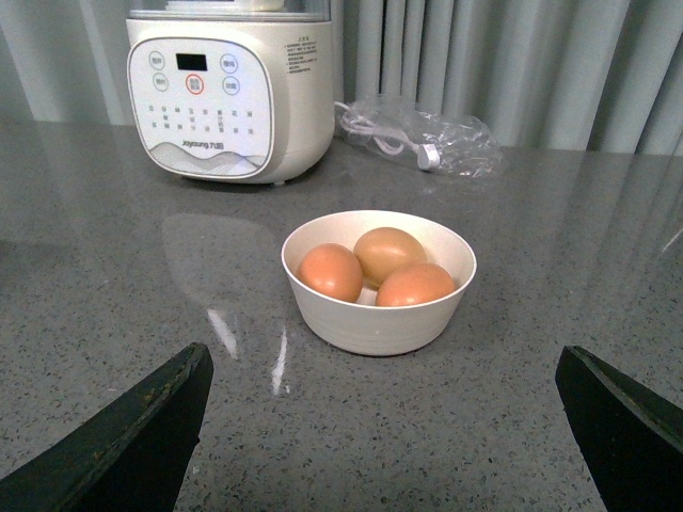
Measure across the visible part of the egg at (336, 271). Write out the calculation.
Real size ≈ 4.1 cm
Endpoints: (304, 256), (362, 284)
Size in pixels = √((362 − 304)² + (284 − 256)²) = 64 px
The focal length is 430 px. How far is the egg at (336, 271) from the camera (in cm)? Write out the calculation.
Distance = focal length × real size / size in pixels = 430 × 4.1 / 64 = 27.5 cm
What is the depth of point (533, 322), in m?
0.279
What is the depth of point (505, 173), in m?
0.541
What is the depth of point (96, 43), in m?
0.656
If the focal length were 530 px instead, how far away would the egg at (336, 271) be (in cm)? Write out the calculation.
Distance = focal length × real size / size in pixels = 530 × 4.1 / 64 = 34.0 cm
